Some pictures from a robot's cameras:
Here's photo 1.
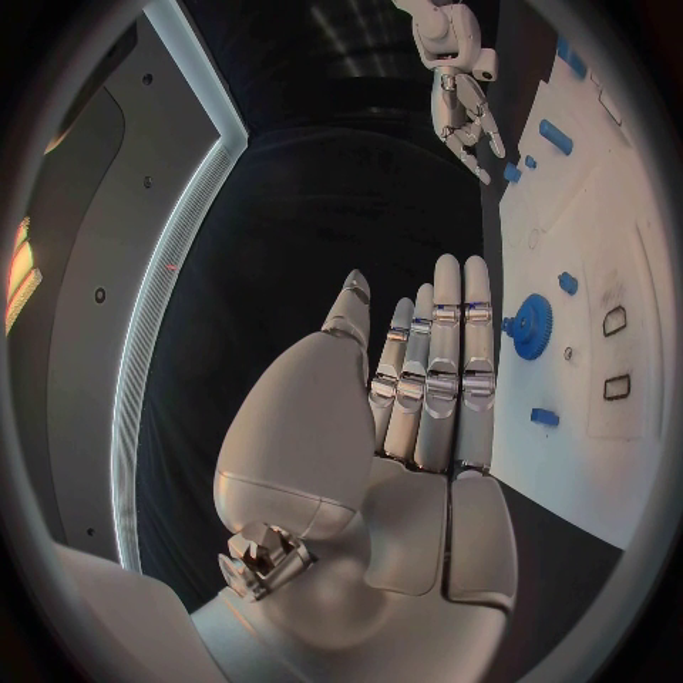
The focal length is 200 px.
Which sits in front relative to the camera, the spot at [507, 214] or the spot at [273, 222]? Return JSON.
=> {"answer": "spot at [507, 214]"}
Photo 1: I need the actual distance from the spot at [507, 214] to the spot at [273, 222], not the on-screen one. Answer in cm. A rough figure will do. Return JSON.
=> {"answer_cm": 88}
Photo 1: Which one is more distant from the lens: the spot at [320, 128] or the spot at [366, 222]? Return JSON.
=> {"answer": "spot at [320, 128]"}
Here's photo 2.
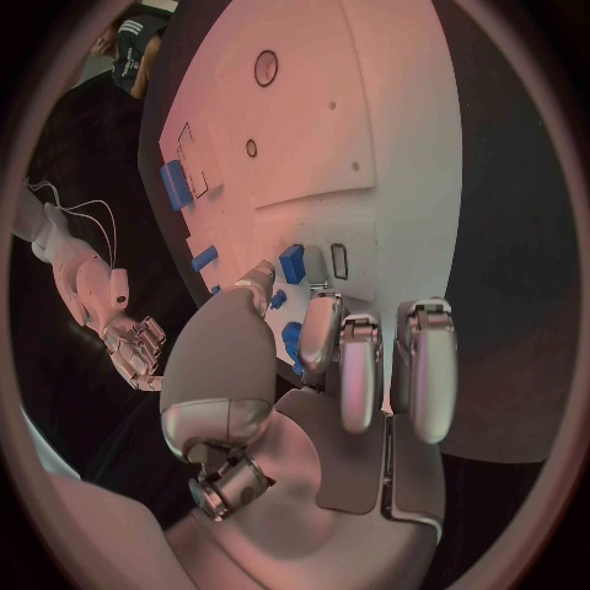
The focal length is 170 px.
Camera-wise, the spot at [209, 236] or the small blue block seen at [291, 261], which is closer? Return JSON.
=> {"answer": "small blue block seen at [291, 261]"}
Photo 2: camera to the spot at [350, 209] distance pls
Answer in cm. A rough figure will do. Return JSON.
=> {"answer_cm": 11}
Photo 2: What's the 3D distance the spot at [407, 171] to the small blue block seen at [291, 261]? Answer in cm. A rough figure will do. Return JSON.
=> {"answer_cm": 10}
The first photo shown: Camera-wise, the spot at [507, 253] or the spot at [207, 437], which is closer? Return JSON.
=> {"answer": "spot at [507, 253]"}
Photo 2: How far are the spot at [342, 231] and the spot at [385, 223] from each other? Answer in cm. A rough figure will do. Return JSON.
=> {"answer_cm": 3}
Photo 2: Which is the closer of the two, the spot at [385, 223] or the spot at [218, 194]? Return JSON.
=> {"answer": "spot at [385, 223]"}
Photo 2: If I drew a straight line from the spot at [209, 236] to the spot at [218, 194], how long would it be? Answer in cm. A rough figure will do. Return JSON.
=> {"answer_cm": 7}
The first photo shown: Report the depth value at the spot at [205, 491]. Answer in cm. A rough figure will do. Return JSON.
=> {"answer_cm": 63}
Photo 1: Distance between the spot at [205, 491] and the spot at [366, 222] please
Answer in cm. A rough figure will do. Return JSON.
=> {"answer_cm": 114}
